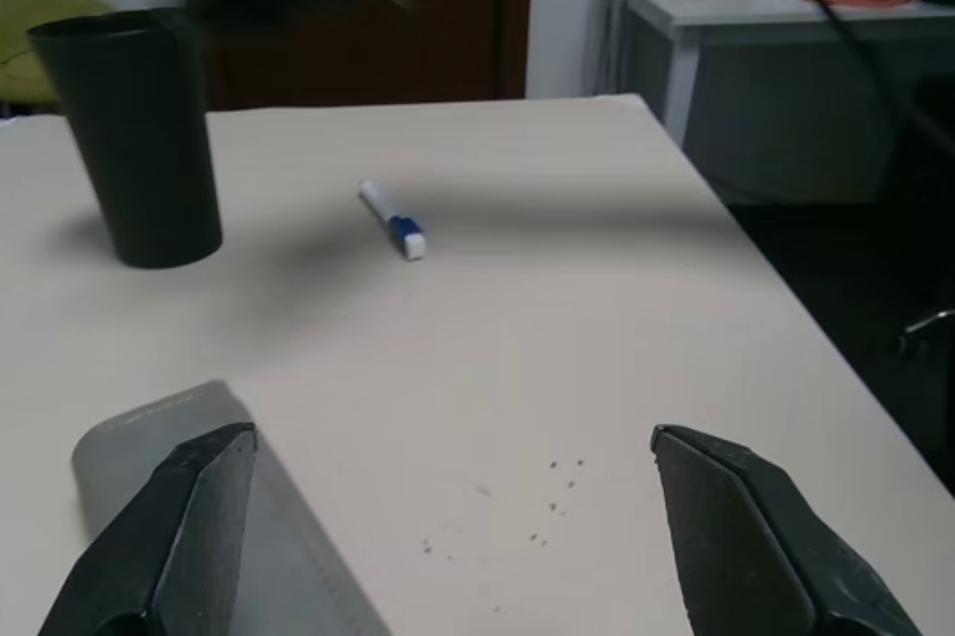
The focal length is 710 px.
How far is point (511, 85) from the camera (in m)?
1.876
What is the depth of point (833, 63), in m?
1.966
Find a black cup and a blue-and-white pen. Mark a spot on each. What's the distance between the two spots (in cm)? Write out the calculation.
Black cup: at (123, 70), depth ~ 35.6 cm
Blue-and-white pen: at (407, 234), depth ~ 39.7 cm
Offset across the image ~ 16.2 cm
Depth offset = 39.7 - 35.6 = 4.1 cm
Total distance = sqrt(offset across the image**2 + depth offset**2) = sqrt(16.2**2 + 4.1**2) = 16.7 cm
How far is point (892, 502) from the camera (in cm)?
22.8
